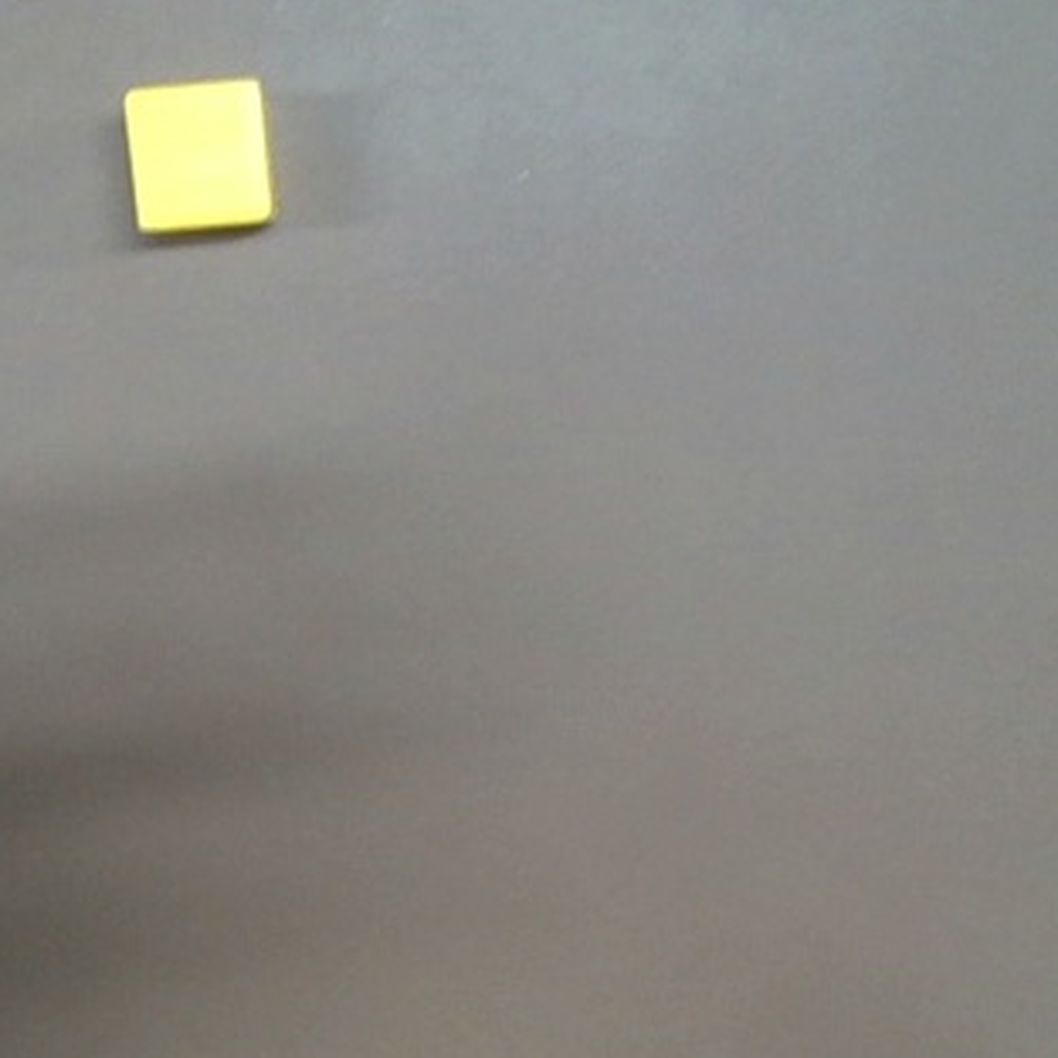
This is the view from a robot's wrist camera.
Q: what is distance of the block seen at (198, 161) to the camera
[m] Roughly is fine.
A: Around 0.50 m.
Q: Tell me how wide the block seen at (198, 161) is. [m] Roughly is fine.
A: Roughly 0.06 m.
